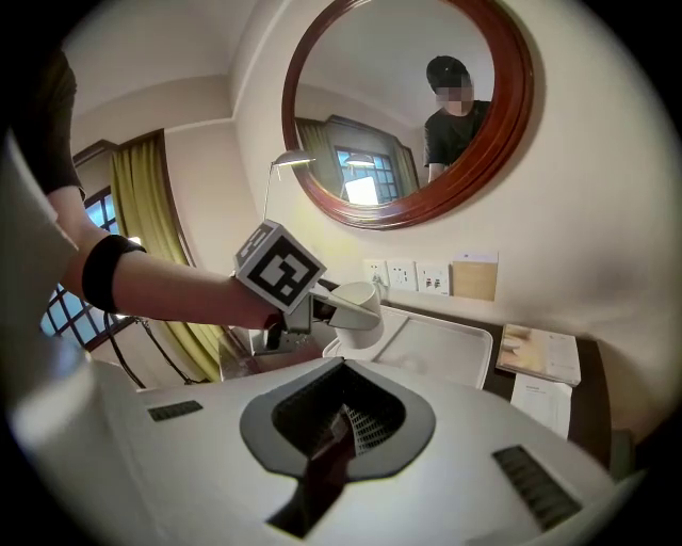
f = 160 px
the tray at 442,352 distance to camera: 275 mm
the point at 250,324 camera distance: 173 mm
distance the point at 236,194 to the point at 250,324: 1339 mm
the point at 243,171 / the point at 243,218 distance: 405 mm
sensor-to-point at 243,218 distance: 1108 mm
